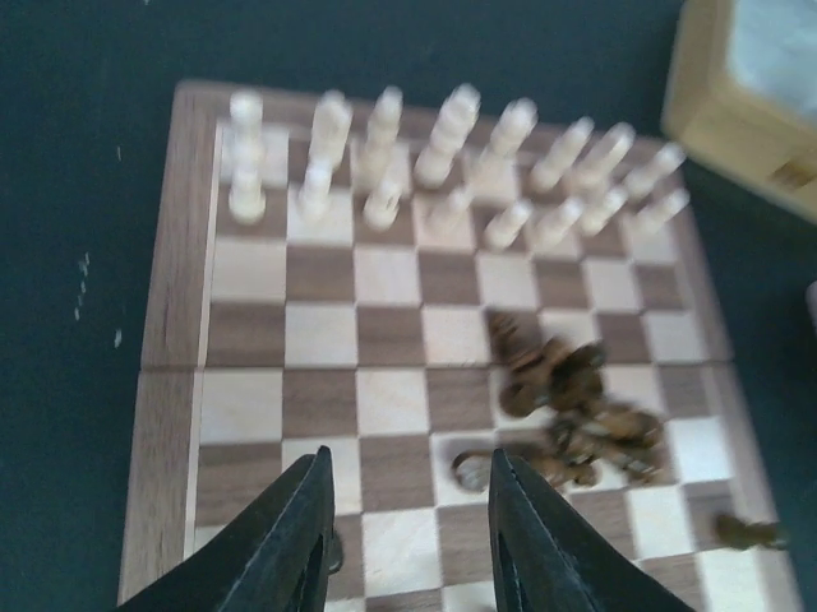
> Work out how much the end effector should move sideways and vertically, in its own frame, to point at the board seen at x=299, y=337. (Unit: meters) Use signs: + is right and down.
-0.05, 0.03
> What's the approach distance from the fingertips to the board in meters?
0.11
